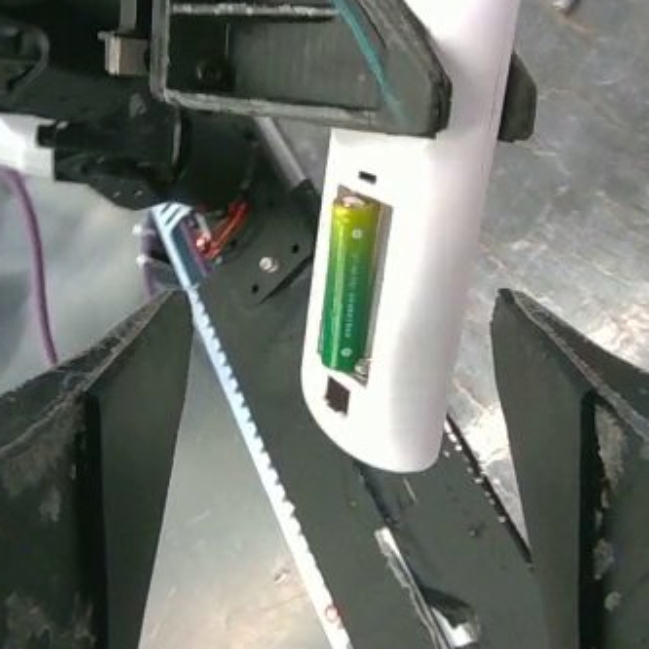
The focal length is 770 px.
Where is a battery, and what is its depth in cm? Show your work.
Location: (355, 215)
Endpoints: (341, 371), (358, 197)
Apparent span = sqrt((358 - 341)^2 + (371 - 197)^2) = 175 px
Real span ≈ 4.3 cm
Distance from the camera = focal length * real span / apparent span = 770 * 4.3 / 175 = 18.9 cm
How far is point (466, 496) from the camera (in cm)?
38.5
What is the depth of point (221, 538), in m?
0.476
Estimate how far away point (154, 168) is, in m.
0.437
